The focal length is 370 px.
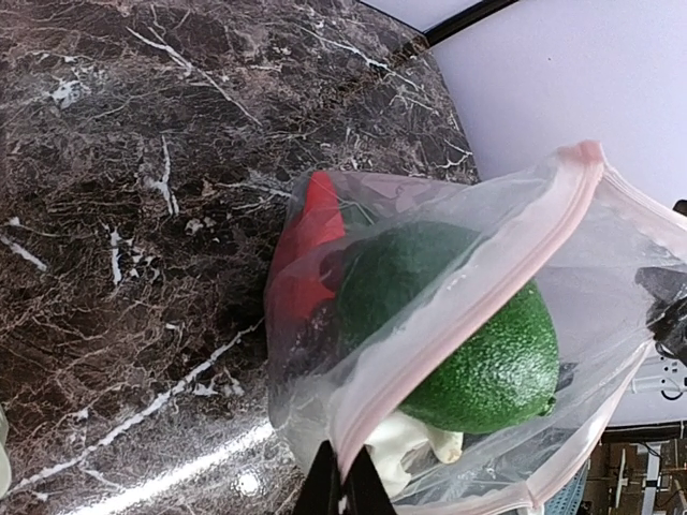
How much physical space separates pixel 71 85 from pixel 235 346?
0.258 m

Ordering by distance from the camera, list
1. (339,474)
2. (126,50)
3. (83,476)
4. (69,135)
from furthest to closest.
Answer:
1. (126,50)
2. (69,135)
3. (83,476)
4. (339,474)

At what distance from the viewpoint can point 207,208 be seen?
0.294 meters

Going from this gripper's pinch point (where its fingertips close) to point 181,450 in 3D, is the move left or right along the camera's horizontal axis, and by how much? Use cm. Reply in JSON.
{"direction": "left", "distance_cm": 11.7}

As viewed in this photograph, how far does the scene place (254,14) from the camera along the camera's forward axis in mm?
372

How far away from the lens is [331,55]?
45.3cm

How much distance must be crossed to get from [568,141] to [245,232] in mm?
674

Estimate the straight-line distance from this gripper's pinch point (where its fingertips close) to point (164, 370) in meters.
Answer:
0.200

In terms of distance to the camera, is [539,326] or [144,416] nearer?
[539,326]

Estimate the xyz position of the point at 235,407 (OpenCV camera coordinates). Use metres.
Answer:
(-0.080, 0.120, 0.275)

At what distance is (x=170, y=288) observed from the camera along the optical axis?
0.260 metres

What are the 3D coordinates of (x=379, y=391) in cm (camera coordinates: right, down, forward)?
(0.9, 2.7, 7.3)

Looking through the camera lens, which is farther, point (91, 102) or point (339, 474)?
point (91, 102)

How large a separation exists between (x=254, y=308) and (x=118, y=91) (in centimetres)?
22.2

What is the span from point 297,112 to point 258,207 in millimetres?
134

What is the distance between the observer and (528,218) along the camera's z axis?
0.072m

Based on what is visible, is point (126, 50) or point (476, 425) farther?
point (126, 50)

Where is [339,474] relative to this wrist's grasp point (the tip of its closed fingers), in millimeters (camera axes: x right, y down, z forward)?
(-1, -4, -17)

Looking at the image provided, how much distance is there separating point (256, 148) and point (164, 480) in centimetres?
30.1

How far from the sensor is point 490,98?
72.0cm

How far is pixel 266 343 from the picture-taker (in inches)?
12.08

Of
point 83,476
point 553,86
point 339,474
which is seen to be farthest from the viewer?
point 553,86

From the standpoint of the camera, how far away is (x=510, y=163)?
725 millimetres

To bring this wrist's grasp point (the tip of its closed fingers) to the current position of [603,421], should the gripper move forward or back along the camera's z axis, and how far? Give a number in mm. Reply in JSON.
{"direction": "forward", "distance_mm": 30}

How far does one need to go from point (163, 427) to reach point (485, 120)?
81.5cm

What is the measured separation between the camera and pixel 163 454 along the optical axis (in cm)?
22.6

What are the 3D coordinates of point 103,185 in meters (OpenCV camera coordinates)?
(-0.173, -0.056, 0.236)
